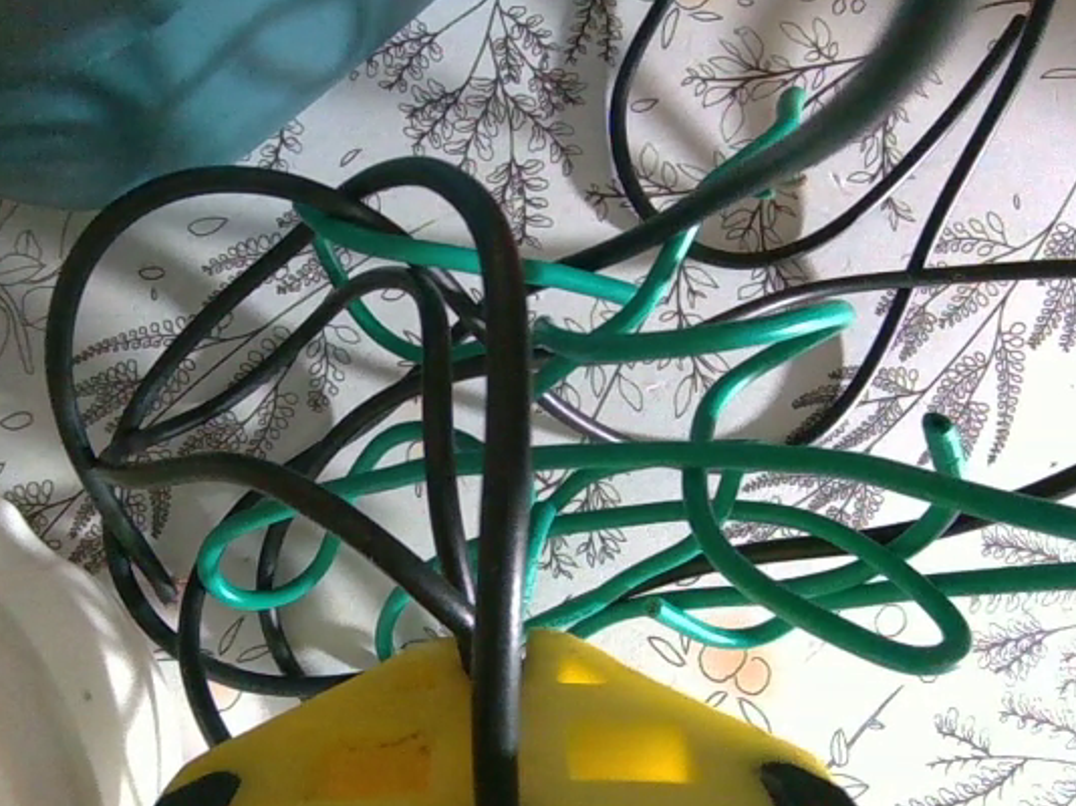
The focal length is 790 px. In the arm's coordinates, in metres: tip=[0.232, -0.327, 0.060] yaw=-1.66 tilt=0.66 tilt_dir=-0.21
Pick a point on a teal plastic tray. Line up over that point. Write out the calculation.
Teal plastic tray: at (136, 31)
Spot straight below the gripper: (476, 642)
Gap right in the image ≈ -0.042 m
Gap up in the image ≈ 0.074 m
Image right, in the arm's axes = (cos(yaw), sin(yaw)) = (cos(-1.66), sin(-1.66)) = (-0.089, -0.996)
Image up, in the arm's axes = (-sin(yaw), cos(yaw)) = (0.996, -0.089)
Move = gap right × image right + gap up × image up = -0.042 × (-0.089, -0.996) + 0.074 × (0.996, -0.089) = (0.077, 0.035) m
Goal = tip + move = (0.232, -0.327) + (0.077, 0.035) = (0.309, -0.292) m
Distance to move = √(0.077² + 0.035²) = 0.085 m
Lined up already (within 0.02 m)? 0.085 ≥ 0.02, so no
